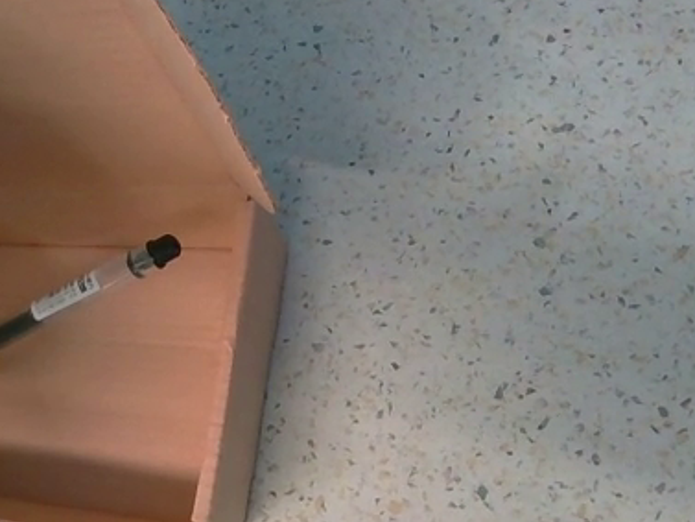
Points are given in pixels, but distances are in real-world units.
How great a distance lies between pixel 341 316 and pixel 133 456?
87 mm

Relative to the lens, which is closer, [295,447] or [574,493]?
[574,493]

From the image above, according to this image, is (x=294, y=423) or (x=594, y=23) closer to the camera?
(x=294, y=423)

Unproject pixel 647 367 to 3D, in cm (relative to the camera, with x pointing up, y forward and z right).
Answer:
(-3.3, 22.1, 9.2)

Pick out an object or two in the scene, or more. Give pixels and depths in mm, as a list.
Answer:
- pen (82, 294): 218 mm

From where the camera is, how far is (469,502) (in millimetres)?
217

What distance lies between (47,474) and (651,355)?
0.682ft

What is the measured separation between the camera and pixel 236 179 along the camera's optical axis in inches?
8.80

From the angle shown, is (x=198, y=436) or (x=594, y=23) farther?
(x=594, y=23)

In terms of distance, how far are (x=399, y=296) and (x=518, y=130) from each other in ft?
0.243

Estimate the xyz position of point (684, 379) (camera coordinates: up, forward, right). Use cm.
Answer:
(-3.6, 21.8, 10.1)

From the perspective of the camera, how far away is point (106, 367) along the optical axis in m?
0.260

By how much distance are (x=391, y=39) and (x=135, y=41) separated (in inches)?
5.35

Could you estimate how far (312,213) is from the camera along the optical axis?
0.880ft

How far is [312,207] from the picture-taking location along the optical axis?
0.883 feet

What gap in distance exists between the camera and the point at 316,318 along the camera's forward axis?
0.826 feet

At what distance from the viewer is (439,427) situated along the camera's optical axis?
228 millimetres

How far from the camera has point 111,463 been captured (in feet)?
0.807
